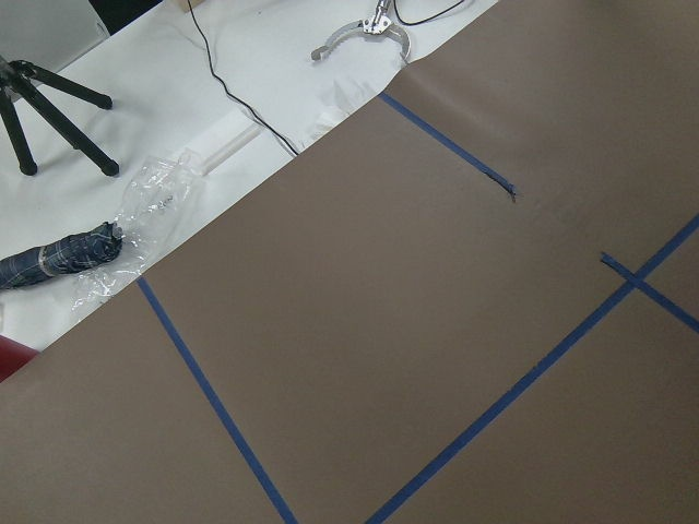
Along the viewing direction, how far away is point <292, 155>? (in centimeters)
82.9
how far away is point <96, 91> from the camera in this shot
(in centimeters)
101.8
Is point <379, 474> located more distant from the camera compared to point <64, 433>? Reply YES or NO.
NO.
